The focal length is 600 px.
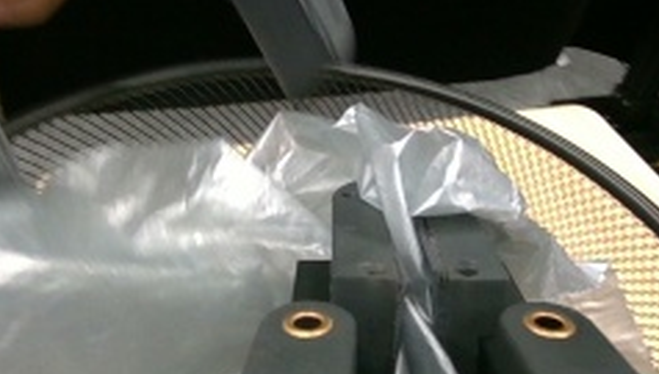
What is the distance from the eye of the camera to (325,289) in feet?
0.302

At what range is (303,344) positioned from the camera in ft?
0.237

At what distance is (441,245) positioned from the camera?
9.2cm

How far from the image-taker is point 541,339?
72mm

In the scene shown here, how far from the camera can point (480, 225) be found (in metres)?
0.099

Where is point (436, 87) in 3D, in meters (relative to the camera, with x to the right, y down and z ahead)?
(0.039, -0.036, 0.219)

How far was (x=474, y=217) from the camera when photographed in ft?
0.346

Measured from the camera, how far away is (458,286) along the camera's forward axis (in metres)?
0.083

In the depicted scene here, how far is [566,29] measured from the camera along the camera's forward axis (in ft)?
5.490

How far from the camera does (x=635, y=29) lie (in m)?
1.688

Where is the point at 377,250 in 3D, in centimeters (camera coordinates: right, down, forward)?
(0.7, 1.0, 9.1)

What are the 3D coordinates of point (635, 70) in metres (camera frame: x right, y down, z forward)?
(0.866, -0.329, 1.682)

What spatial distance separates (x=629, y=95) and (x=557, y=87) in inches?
8.04
